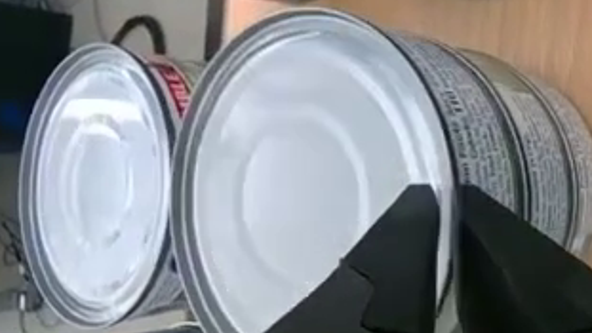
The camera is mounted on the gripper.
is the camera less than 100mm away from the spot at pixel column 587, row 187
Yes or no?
no

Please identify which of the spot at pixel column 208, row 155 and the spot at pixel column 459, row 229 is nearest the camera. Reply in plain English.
From the camera's viewpoint, the closer of the spot at pixel column 208, row 155 and the spot at pixel column 459, row 229 is the spot at pixel column 459, row 229.

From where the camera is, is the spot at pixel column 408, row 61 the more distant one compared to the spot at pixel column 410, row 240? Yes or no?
yes

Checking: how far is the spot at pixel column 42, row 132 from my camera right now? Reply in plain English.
The spot at pixel column 42, row 132 has a depth from the camera of 226mm.

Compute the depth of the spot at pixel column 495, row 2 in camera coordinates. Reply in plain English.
The spot at pixel column 495, row 2 lies at roughly 202mm from the camera.

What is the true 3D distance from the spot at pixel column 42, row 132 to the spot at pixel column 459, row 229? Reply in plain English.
The direct distance between the spot at pixel column 42, row 132 and the spot at pixel column 459, row 229 works out to 174mm.

